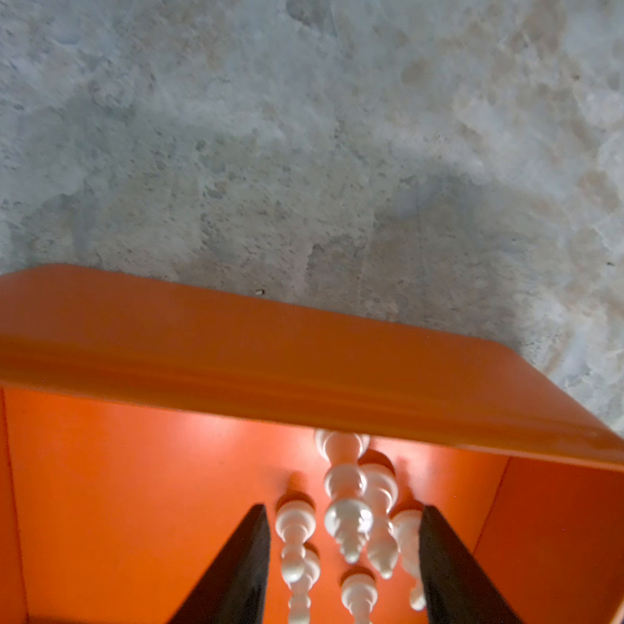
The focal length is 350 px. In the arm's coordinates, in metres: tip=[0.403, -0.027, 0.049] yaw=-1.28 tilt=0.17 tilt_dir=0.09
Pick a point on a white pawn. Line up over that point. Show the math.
White pawn: pixel (382, 488)
Going straight down, the gripper lands at: (340, 524)
Offset right in the picture ≈ 0.016 m
Offset up in the picture ≈ -0.015 m (measured parallel to the ground, though from here the point appears above the landing spot)
Picture right, in the arm's axes = (cos(yaw), sin(yaw)) = (cos(-1.28), sin(-1.28)) = (0.287, -0.958)
Picture up, in the arm's axes = (-sin(yaw), cos(yaw)) = (0.958, 0.287)
Move = offset right * picture right + offset up * picture up = 0.016 * (0.287, -0.958) + (-0.015) * (0.958, 0.287) = (-0.010, -0.020) m
Target = tip + move = (0.403, -0.027) + (-0.010, -0.020) = (0.393, -0.047) m
Distance to move = sqrt((-0.010)^2 + (-0.020)^2) = 0.022 m
Lined up already (within 0.02 m)? 0.022 >= 0.02, so no
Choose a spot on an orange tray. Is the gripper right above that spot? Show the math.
Orange tray: pixel (81, 414)
Going straight down, the gripper lands at: (340, 524)
Offset right in the picture ≈ -0.088 m
Offset up in the picture ≈ 0.012 m
Picture right, in the arm's axes = (cos(yaw), sin(yaw)) = (cos(-1.28), sin(-1.28)) = (0.287, -0.958)
Picture up, in the arm's axes = (-sin(yaw), cos(yaw)) = (0.958, 0.287)
Move = offset right * picture right + offset up * picture up = -0.088 * (0.287, -0.958) + 0.012 * (0.958, 0.287) = (-0.014, 0.088) m
Target = tip + move = (0.403, -0.027) + (-0.014, 0.088) = (0.389, 0.061) m
Distance to move = sqrt((-0.014)^2 + 0.088^2) = 0.089 m
Lined up (within 0.02 m)? 0.089 >= 0.02, so no
